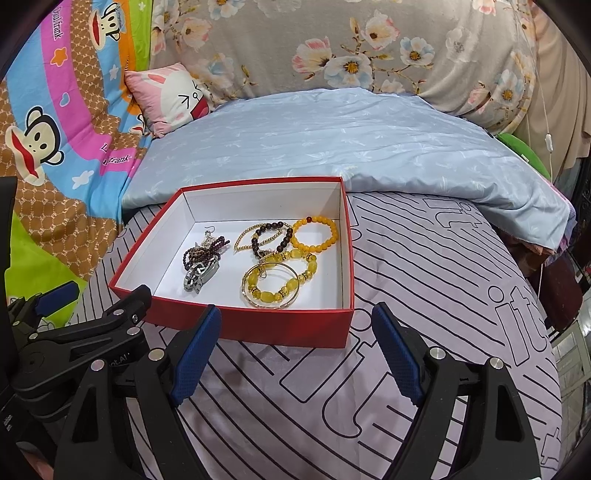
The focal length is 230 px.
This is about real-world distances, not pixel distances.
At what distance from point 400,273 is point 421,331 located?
0.233 ft

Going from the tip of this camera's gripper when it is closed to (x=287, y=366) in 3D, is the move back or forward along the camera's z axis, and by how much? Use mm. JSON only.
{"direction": "forward", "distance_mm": 48}

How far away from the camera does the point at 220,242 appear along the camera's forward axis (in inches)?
10.85

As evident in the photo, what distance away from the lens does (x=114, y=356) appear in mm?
72

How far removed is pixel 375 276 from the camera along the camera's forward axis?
0.234 metres

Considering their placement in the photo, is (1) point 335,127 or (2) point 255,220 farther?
(1) point 335,127

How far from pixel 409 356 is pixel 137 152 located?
73.3cm

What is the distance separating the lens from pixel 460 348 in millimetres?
160

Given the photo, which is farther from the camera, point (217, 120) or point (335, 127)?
point (217, 120)

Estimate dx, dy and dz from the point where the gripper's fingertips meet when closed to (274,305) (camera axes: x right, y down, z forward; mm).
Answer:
(-23, 20, 92)

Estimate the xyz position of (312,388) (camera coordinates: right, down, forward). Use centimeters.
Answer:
(1.3, 11.5, 16.2)

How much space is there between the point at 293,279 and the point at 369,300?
0.260 ft

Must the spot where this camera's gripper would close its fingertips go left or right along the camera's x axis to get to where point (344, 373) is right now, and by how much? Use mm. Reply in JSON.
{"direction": "right", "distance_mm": 39}

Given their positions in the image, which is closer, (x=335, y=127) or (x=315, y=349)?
(x=315, y=349)

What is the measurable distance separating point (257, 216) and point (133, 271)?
0.601ft

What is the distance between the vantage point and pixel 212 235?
1.014 feet

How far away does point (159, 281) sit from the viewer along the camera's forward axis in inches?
9.94

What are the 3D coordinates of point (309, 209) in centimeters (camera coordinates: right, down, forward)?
(1.7, -5.2, 30.2)

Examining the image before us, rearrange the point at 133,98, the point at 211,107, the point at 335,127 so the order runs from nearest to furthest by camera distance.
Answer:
the point at 335,127 < the point at 133,98 < the point at 211,107

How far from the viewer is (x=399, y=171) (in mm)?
341

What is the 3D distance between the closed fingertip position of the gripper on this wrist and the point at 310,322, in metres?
0.026

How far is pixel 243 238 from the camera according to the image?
0.298 meters

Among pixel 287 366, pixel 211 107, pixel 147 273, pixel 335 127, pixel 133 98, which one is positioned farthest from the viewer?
pixel 211 107

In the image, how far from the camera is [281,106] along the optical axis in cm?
76.9

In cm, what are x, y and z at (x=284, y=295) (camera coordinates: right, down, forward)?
(-1.2, 4.7, 22.4)

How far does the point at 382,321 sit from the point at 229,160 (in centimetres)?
40.7

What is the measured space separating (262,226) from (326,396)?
0.715ft
